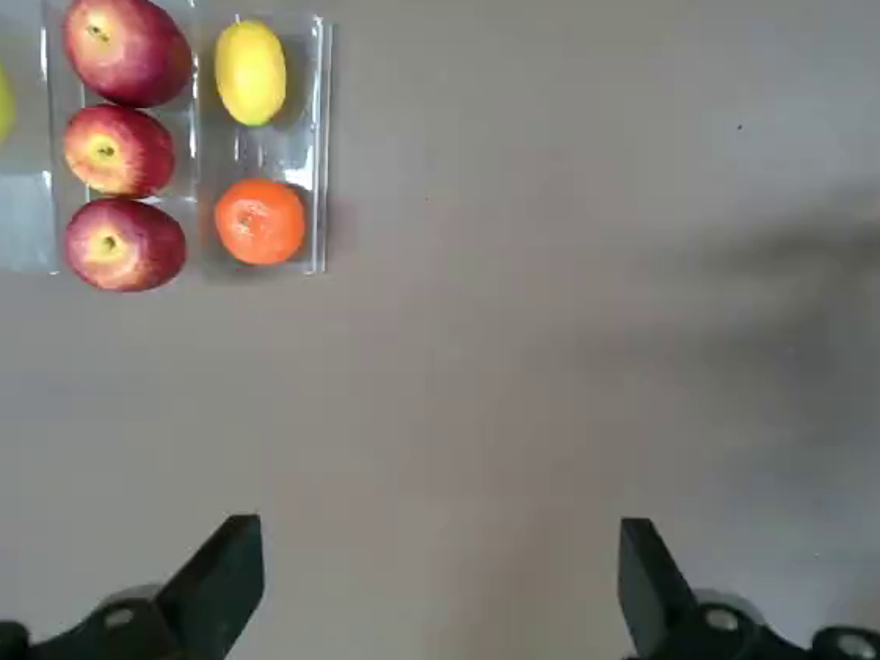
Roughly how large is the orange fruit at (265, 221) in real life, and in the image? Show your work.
Real size ≈ 7.5 cm
Edges: (215, 221), (306, 221)
Size in the image = 306 - 215 = 91 px
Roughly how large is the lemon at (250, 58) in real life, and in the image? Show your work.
Real size ≈ 8.3 cm
Edges: (250, 19), (250, 126)
Size in the image = 126 - 19 = 107 px
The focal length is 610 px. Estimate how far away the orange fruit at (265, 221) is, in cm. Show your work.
Depth = focal length · real size / size in the image = 610 · 7.5 / 91 = 50.3 cm
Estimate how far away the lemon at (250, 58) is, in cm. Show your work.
Depth = focal length · real size / size in the image = 610 · 8.3 / 107 = 47.3 cm
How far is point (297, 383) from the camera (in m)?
0.617
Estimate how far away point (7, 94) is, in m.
0.412
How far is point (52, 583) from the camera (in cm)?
67.7
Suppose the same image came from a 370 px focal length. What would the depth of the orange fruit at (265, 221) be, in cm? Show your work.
Depth = focal length · real size / size in the image = 370 · 7.5 / 91 = 30.5 cm
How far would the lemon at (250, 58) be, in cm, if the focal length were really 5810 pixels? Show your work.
Depth = focal length · real size / size in the image = 5810 · 8.3 / 107 = 450.7 cm
